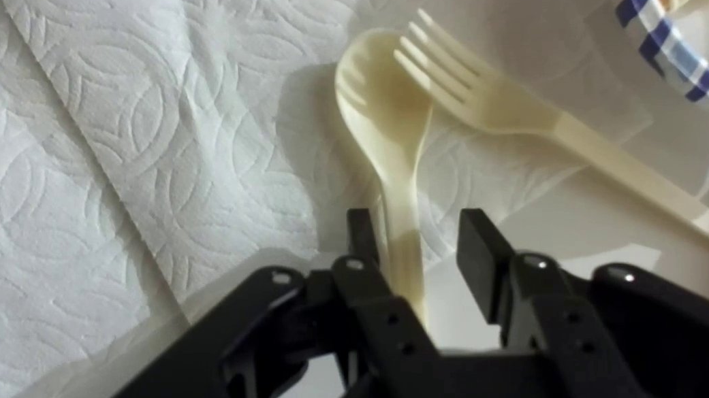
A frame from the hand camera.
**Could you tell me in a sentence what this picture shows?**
A black gripper is reaching toward a cream spoon that lies beside a cream fork on embossed white paper, with a blue-and-white checkered rim in the corner.

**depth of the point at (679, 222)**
About 194 mm.

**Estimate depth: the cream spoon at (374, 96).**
Somewhere near 182 mm.

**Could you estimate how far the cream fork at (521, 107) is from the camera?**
Close to 186 mm.

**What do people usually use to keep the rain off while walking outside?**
An umbrella

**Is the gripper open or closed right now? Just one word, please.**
Open

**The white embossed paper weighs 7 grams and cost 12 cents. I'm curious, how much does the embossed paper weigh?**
The embossed paper weighs 7 grams.

